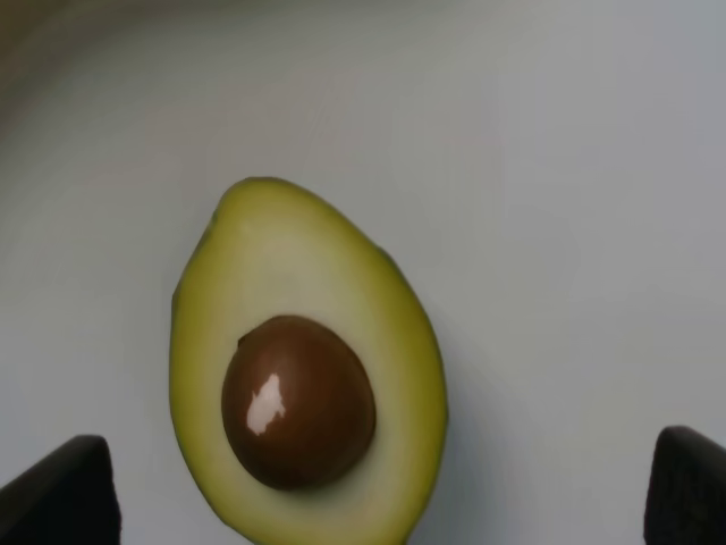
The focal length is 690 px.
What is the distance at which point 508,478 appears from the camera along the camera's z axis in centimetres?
21.0

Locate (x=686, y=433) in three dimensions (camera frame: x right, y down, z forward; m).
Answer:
(0.052, 0.026, 0.112)

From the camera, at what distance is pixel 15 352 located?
0.188 meters

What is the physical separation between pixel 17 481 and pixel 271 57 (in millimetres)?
122

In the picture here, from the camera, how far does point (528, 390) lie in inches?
8.10

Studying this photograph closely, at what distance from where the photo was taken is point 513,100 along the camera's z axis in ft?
0.626

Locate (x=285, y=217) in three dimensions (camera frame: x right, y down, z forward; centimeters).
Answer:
(-1.9, -1.3, 16.0)

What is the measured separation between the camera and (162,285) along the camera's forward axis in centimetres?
18.8

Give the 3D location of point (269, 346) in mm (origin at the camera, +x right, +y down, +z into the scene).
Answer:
(-21, 16, 152)

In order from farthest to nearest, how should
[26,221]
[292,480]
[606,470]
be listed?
[606,470] → [26,221] → [292,480]

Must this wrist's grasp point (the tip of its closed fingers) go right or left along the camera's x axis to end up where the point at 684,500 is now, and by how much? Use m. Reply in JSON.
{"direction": "right", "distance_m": 0.046}

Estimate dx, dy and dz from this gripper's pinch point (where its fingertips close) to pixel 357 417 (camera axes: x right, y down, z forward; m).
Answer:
(-0.004, 0.001, 0.031)

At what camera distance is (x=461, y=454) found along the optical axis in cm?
20.7

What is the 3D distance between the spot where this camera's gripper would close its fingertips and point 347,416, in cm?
3.1

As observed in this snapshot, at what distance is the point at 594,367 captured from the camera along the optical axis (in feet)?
0.678

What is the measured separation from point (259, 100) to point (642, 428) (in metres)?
0.148

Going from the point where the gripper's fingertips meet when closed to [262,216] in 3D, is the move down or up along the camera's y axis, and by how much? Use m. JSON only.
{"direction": "up", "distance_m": 0.043}

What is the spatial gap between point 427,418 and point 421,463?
1.0cm

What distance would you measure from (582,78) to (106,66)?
0.127 metres

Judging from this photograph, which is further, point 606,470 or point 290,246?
point 606,470

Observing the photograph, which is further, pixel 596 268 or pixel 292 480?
pixel 596 268

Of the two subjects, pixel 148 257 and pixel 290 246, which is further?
pixel 148 257

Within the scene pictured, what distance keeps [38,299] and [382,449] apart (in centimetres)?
10.1

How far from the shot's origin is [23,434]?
0.630 feet

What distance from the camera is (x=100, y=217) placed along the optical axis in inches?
7.23

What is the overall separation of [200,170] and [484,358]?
0.096 meters

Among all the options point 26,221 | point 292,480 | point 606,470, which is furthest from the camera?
point 606,470
